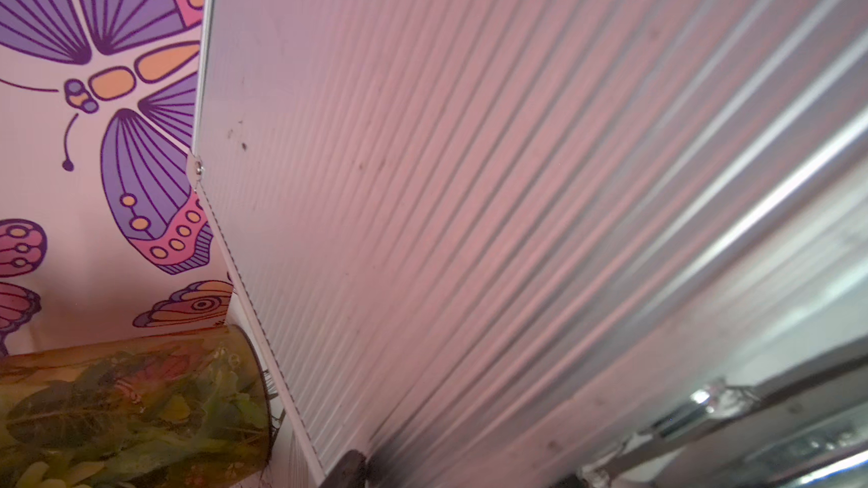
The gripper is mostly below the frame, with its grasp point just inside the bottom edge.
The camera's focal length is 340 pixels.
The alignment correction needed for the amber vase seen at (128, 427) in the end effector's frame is 0.252 metres left and 0.127 metres down.
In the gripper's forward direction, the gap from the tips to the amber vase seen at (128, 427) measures 0.124 metres.
